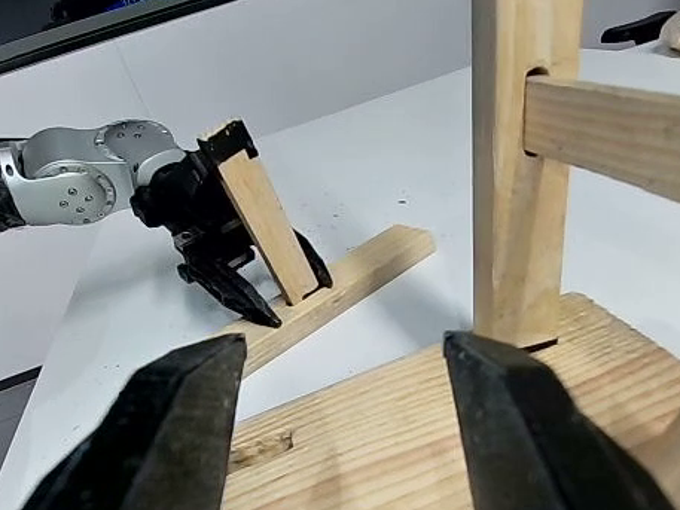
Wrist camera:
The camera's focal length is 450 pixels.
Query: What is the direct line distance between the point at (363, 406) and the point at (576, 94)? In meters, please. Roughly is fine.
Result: 0.14
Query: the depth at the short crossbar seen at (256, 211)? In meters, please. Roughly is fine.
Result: 0.28
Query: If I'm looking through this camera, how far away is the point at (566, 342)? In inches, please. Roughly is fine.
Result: 8
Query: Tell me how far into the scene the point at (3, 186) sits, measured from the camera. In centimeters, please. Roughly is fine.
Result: 33
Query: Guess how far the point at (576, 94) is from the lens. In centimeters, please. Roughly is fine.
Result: 14
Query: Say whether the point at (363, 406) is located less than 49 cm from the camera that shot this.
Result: yes
